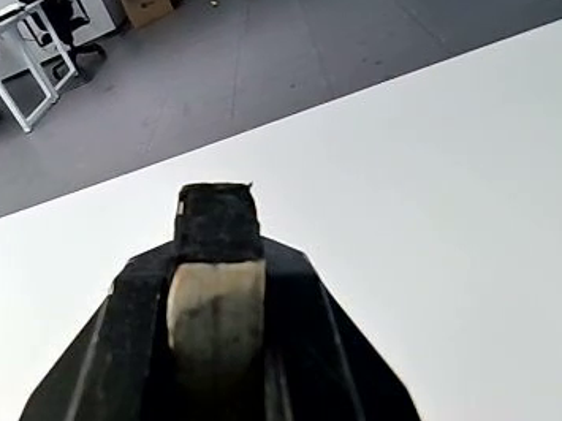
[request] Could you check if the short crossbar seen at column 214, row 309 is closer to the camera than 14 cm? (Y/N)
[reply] Y
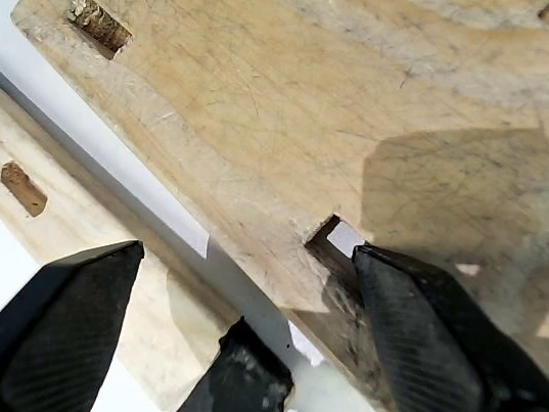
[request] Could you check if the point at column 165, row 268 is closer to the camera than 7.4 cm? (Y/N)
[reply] N
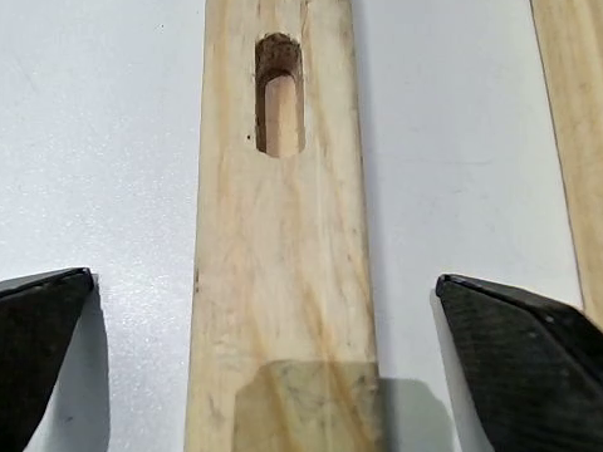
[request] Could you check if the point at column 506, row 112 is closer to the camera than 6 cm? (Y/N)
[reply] N
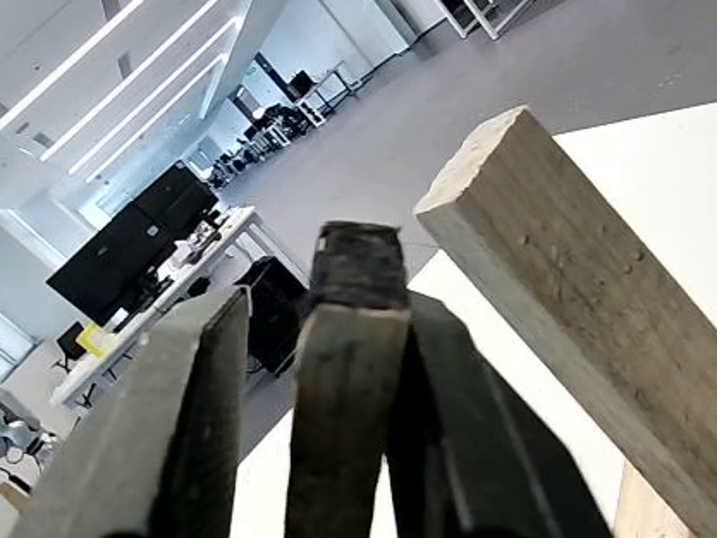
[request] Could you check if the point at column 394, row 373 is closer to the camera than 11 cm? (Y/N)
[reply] Y
